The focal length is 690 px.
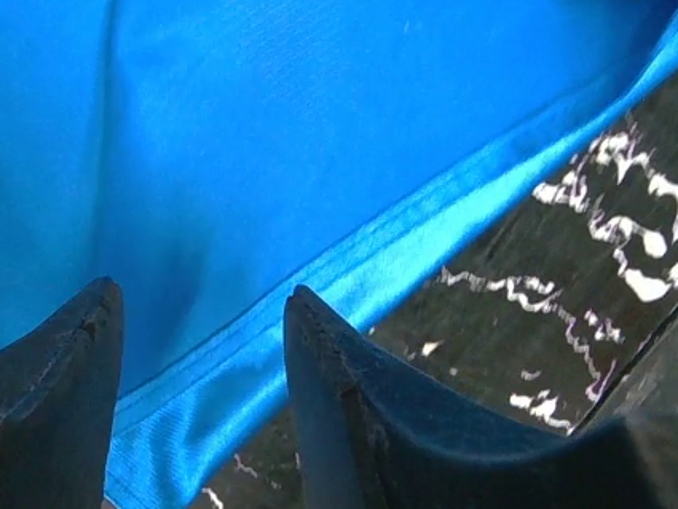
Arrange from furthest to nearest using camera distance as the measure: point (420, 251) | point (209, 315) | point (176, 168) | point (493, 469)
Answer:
point (420, 251)
point (209, 315)
point (176, 168)
point (493, 469)

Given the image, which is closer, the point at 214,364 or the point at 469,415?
the point at 469,415

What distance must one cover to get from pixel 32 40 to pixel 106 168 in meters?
0.039

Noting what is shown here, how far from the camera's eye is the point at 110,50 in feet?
0.541

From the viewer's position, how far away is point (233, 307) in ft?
0.678

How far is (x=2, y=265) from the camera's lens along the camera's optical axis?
0.178 metres

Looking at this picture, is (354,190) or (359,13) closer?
(359,13)

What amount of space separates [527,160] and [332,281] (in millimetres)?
72

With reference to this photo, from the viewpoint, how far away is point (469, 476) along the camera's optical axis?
0.154 ft

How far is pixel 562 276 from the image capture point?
0.917 ft

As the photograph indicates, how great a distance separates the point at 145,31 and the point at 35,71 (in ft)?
0.097

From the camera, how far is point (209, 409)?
214mm

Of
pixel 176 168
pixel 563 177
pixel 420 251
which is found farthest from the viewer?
pixel 563 177

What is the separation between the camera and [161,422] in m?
0.208

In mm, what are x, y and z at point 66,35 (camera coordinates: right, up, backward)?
(-67, 54, -159)

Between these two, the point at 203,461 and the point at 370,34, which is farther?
the point at 203,461

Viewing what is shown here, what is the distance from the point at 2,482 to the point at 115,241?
13.3 cm

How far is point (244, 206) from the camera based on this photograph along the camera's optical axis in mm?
197

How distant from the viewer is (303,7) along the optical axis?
0.181 metres

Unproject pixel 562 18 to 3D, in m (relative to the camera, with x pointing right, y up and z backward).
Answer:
(0.065, 0.071, -0.215)

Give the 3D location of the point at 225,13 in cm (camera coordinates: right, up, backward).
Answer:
(-2.9, 6.2, -17.3)

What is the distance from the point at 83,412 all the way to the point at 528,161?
0.168 meters
